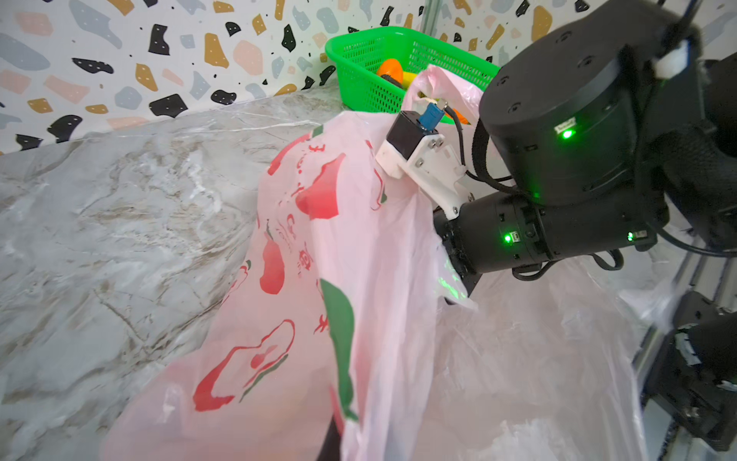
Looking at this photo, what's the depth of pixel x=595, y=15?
0.110 m
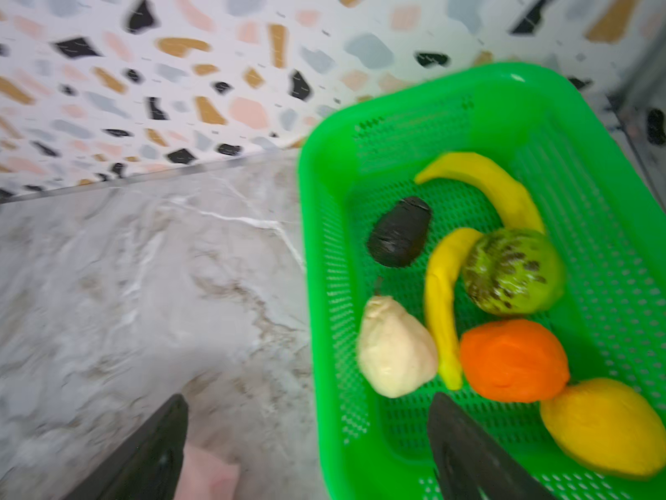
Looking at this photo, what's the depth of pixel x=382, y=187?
0.380 m
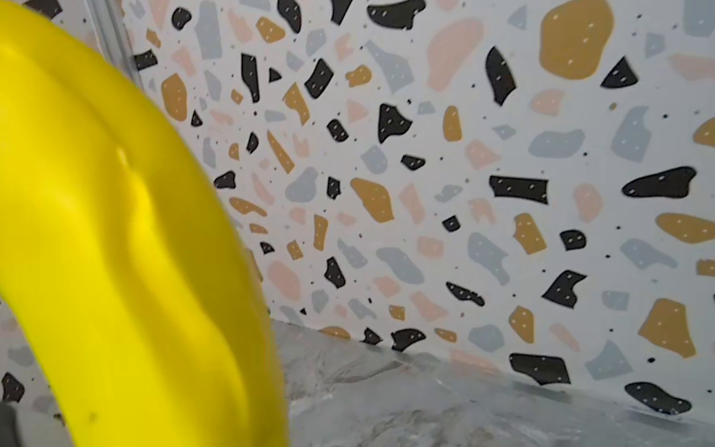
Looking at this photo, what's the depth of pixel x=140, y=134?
0.066 m
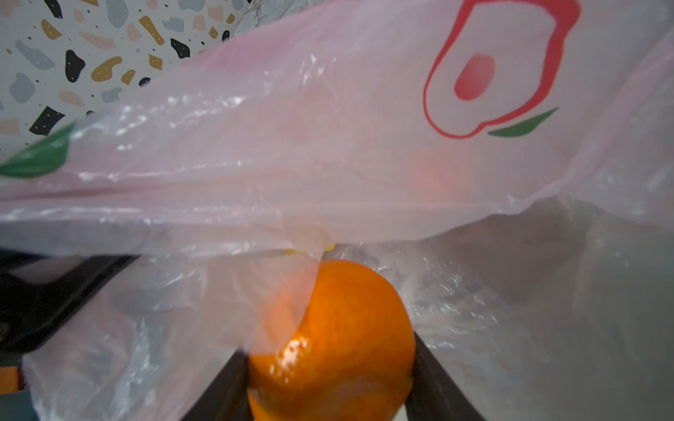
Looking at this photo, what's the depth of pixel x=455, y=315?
0.205 m
